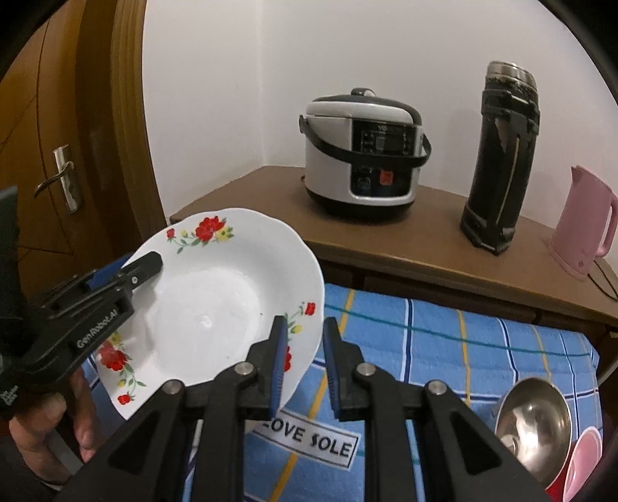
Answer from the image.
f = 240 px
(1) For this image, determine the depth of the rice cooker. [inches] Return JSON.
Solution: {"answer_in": 11.6}
